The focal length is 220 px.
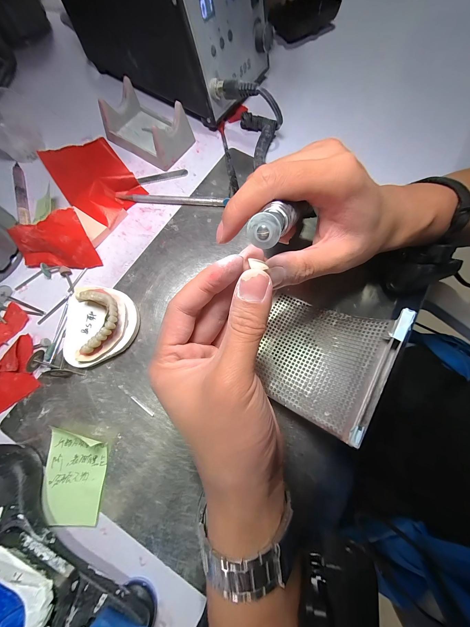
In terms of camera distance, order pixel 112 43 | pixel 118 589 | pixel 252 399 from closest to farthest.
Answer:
pixel 252 399 < pixel 118 589 < pixel 112 43

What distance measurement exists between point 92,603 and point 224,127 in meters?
0.48

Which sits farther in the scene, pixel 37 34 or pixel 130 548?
pixel 37 34

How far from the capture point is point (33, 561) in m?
0.14

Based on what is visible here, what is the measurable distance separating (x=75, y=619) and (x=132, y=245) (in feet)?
0.98

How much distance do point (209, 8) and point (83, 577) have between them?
51.0 cm

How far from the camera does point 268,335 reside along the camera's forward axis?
21.6cm

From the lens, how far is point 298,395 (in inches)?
7.26

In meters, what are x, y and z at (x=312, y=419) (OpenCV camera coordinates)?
(0.059, 0.081, 0.169)

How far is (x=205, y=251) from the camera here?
247 millimetres

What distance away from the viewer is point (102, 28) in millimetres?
275

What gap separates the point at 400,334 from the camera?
14.9 centimetres

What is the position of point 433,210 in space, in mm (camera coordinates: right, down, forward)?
(156, -80, 174)

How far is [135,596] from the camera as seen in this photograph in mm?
157

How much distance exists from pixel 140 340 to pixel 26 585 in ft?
0.54

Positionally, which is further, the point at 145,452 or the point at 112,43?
the point at 112,43

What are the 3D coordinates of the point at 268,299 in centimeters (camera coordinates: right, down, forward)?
(1.8, -0.7, 11.7)

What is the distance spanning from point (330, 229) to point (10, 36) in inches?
22.45

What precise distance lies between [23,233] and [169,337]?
0.22 metres

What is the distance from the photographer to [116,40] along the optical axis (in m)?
0.28

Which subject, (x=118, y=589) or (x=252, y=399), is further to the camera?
(x=118, y=589)

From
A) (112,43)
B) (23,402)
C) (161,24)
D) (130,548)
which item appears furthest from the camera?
(112,43)

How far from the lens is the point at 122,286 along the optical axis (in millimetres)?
237
